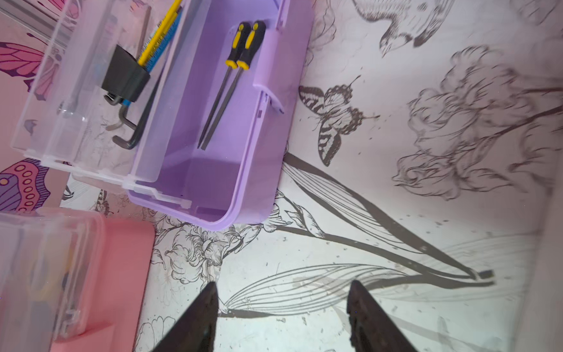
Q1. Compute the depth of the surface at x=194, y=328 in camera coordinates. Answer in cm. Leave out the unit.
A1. 7.2

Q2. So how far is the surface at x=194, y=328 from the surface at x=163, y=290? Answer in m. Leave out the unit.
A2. 0.249

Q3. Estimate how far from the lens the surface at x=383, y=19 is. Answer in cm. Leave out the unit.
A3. 22.9

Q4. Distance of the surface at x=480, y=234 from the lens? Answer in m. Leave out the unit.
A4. 0.160

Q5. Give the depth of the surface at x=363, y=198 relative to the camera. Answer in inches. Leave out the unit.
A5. 7.8

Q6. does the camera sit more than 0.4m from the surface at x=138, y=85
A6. No

